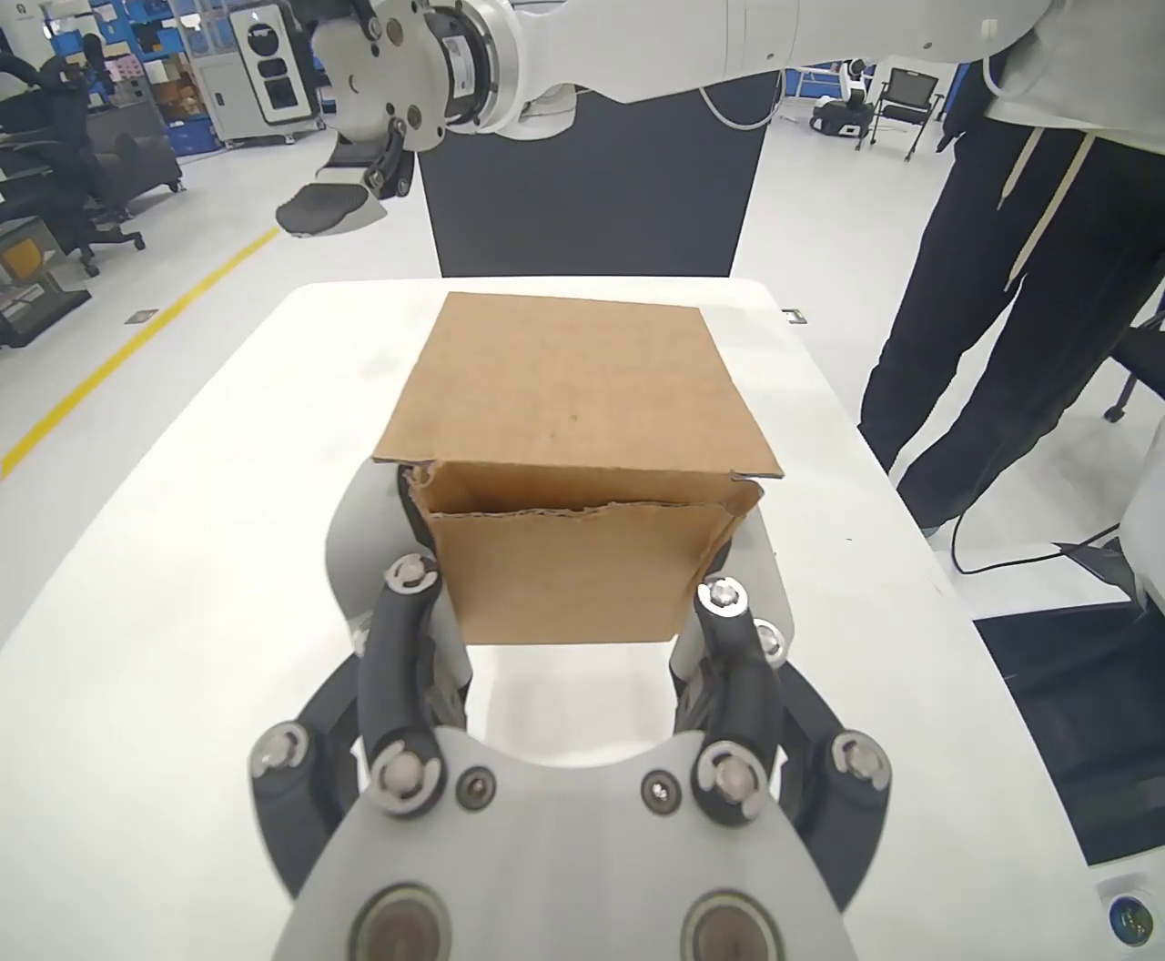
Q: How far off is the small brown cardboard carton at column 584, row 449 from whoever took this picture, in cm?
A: 9.0
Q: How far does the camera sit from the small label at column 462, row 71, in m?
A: 0.252
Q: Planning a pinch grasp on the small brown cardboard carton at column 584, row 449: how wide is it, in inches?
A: 2.8
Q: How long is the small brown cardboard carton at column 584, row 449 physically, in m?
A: 0.108
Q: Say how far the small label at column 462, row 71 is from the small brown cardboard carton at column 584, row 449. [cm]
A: 30.2
